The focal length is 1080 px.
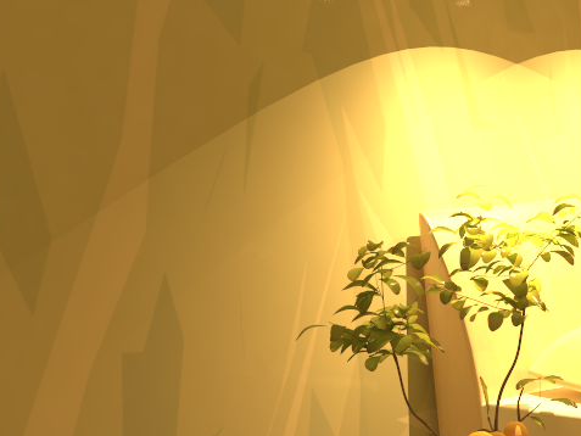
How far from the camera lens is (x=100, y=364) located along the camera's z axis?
248 cm

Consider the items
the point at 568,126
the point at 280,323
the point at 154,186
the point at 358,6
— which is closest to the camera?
the point at 154,186

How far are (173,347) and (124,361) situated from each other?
5.2 inches

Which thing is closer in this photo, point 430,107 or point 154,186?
point 154,186

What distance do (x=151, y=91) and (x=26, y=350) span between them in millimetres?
688

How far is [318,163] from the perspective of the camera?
2880 millimetres

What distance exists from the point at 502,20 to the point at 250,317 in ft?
4.17

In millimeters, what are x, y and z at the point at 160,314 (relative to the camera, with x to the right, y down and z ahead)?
(-312, 232, 2580)

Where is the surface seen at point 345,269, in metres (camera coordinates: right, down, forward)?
(0.14, 0.14, 2.91)

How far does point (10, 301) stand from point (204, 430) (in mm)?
591

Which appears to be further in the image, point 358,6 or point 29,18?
point 358,6

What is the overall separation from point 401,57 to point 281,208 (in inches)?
23.9

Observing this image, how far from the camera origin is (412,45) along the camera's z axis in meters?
3.10

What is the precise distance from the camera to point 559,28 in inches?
136

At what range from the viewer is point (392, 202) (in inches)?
119

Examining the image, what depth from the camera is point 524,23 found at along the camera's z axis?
337cm

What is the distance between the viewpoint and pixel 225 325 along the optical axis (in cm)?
268

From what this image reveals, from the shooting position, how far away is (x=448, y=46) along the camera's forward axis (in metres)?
3.18

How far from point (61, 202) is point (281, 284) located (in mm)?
641

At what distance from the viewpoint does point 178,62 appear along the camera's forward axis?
8.69ft

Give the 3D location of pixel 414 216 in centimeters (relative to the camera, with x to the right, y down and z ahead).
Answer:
(35, -1, 306)

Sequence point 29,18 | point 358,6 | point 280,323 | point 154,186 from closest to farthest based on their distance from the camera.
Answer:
point 29,18, point 154,186, point 280,323, point 358,6

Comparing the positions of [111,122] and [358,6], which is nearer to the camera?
[111,122]
